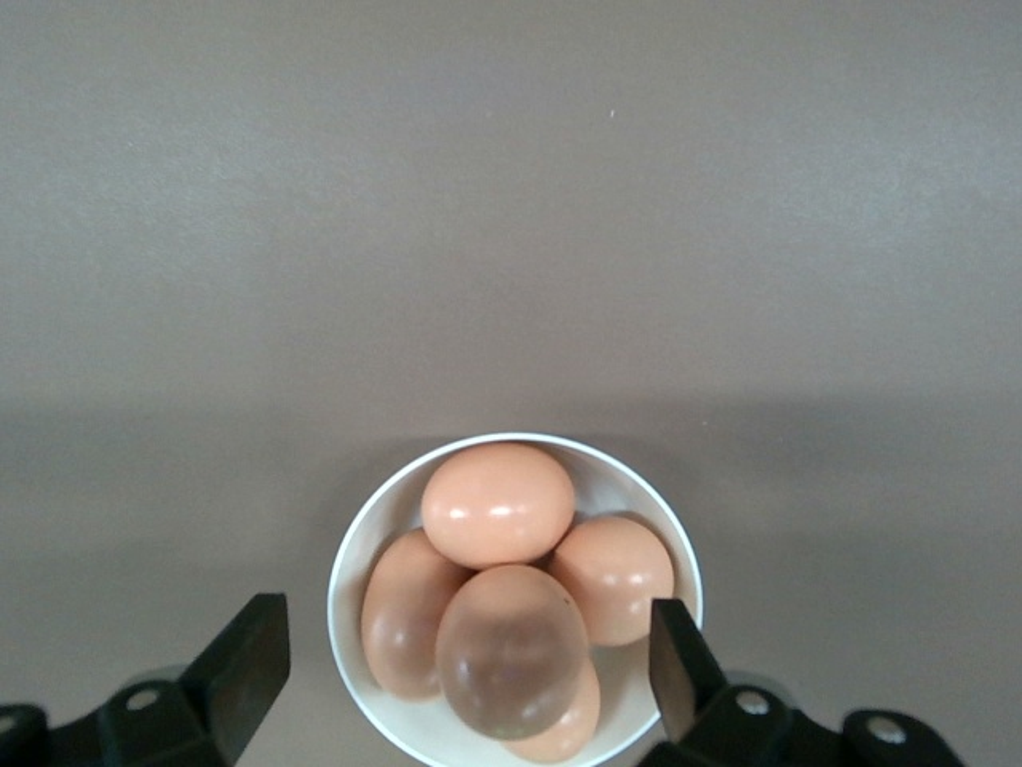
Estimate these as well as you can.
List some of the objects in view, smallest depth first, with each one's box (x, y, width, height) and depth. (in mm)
1. brown egg: [436, 564, 152, 176], 167 mm
2. brown egg: [422, 443, 153, 126], 188 mm
3. brown egg: [505, 658, 95, 106], 195 mm
4. brown egg: [548, 516, 126, 130], 195 mm
5. brown egg: [361, 529, 112, 171], 197 mm
6. white bowl: [327, 433, 376, 334], 208 mm

